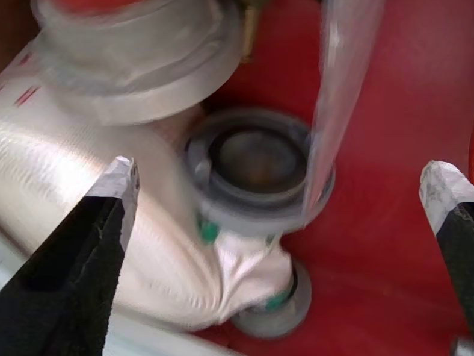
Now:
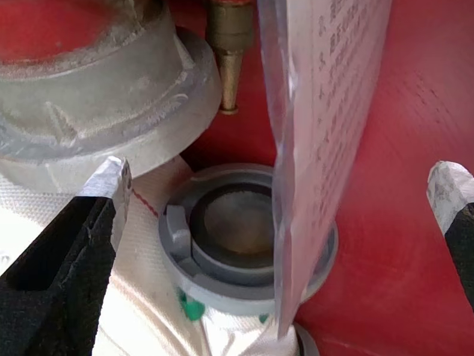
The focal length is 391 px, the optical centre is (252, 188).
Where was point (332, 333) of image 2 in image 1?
[323, 264]
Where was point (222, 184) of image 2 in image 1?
[235, 124]
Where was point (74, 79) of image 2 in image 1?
[131, 28]
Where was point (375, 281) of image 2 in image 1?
[363, 216]
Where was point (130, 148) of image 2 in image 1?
[173, 88]
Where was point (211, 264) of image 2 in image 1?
[226, 192]
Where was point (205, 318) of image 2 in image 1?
[218, 240]
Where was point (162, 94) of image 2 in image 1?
[198, 42]
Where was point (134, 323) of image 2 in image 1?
[159, 244]
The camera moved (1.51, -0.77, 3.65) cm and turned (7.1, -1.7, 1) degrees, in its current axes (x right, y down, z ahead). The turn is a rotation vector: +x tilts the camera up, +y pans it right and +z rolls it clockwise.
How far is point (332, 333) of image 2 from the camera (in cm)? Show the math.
In image 1: (323, 264)
Lens distortion: small
Corrected for the turn = (323, 264) rotated by (-7.1, 1.7, -1) degrees = (339, 315)
Shift in y = 315 - 333 = -18 px
Pixels from centre = 315 - 188 = 127 px
Depth = (focal length * move down - pixels from centre * move ahead) / shift = (391 * (-0.77) - 127 * 3.65) / (-18) = (-301.07 - 463.55) / (-18) = -764.62 / (-18) = 42.5 cm
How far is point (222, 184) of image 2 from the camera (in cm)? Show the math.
In image 1: (235, 124)
Lens distortion: small
Corrected for the turn = (235, 124) rotated by (-7.1, 1.7, -1) degrees = (246, 173)
Shift in x = 246 - 222 = 24 px
Pixels from centre = 246 - 252 = -6 px
Depth = (focal length * move right - pixels from centre * move ahead) / shift = (391 * 1.51 - (-6) * 3.65) / 24 = (590.41 - (-21.9)) / 24 = 612.31 / 24 = 25.5 cm
